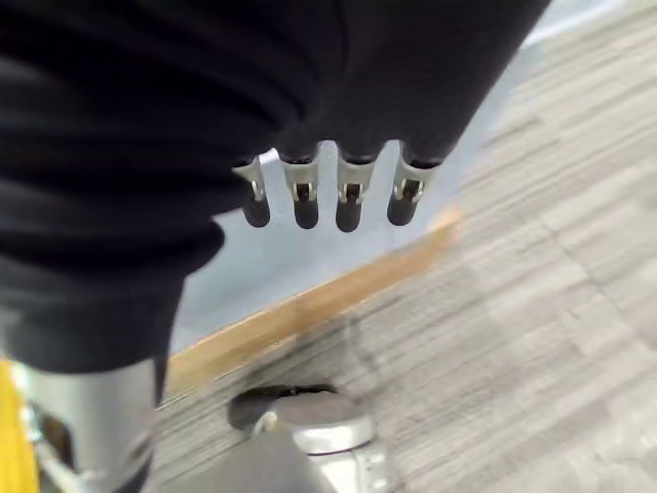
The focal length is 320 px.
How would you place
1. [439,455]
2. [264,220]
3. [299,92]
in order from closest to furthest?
1. [299,92]
2. [264,220]
3. [439,455]

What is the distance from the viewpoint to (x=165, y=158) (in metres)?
0.06

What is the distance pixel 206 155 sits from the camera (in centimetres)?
6.1

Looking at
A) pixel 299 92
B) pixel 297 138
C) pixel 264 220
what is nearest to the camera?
pixel 299 92

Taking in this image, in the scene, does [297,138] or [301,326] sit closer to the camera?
[297,138]

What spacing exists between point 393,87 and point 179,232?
0.06 meters

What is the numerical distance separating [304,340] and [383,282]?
17.8 cm

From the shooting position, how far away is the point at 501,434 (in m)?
0.51

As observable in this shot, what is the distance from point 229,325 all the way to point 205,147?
1.461 ft

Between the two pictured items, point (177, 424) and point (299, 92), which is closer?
point (299, 92)

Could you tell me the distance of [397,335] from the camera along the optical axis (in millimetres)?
568

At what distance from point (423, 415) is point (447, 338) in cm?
13.2

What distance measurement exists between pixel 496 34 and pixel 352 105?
0.102ft

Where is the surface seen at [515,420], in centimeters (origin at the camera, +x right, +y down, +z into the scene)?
(31.9, 24.7, 50.9)

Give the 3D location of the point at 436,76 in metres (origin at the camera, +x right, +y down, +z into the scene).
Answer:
(0.028, -0.041, 0.072)

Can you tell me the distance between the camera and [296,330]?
0.59 m

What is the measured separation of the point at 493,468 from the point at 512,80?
0.54 metres

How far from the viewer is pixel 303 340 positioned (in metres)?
0.59

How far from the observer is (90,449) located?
76mm

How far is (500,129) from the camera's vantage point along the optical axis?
0.64 meters

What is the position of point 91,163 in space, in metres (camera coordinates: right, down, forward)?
(-0.035, -0.016, 0.051)

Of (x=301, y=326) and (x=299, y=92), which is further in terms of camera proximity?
(x=301, y=326)

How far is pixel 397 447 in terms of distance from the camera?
0.52 metres
